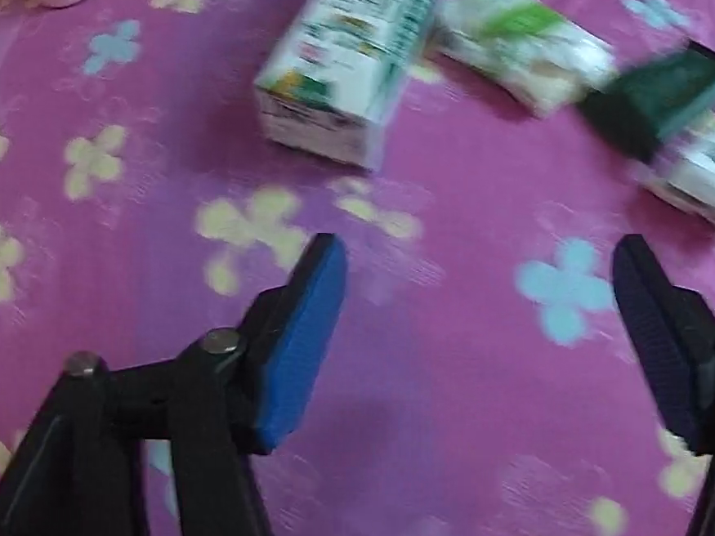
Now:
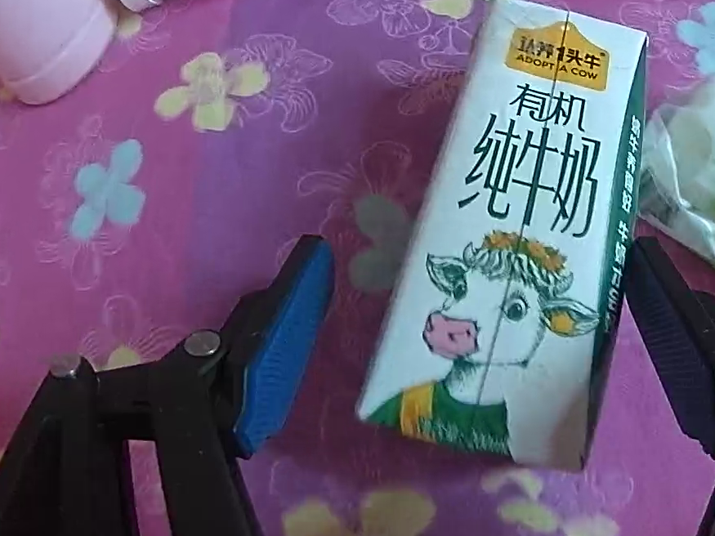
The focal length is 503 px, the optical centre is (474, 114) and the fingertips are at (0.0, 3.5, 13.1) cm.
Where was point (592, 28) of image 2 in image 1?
out of view
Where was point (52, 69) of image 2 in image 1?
out of view
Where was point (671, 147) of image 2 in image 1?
[458, 7]
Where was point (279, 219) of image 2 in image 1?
[223, 52]
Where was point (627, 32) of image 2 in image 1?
out of view
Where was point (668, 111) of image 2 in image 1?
out of view
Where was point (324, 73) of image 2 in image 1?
out of view
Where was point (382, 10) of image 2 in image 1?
out of view
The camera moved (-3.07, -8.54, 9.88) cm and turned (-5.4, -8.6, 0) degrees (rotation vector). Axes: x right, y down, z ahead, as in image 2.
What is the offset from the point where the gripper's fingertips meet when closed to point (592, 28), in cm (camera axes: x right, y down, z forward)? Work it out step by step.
In image 1: out of view, so can't triangulate
Depth ~ 13.6 cm
Right of the camera = (x - centre x) * depth / focal length = (592 - 474) * 13.6 / 503 = 3.2 cm
Down from the camera = (y - centre y) * depth / focal length = (28 - 114) * 13.6 / 503 = -2.3 cm
From the fingertips = (right, down, depth) - fingertips = (3.2, -2.3, 13.6) - (0.0, 3.5, 13.1) = (3.2, -5.8, 0.5) cm
Is that point where the fingertips would close? no
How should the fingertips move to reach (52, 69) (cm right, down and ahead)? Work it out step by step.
In image 1: out of view, so can't triangulate
Depth ~ 15.0 cm
Right of the camera ~ -17.2 cm
Down from the camera ~ -1.8 cm
From the fingertips = (right, down, depth) - fingertips = (-17.2, -1.8, 15.0) - (0.0, 3.5, 13.1) = (-17.2, -5.3, 1.9) cm
Is that point where the fingertips would close? no
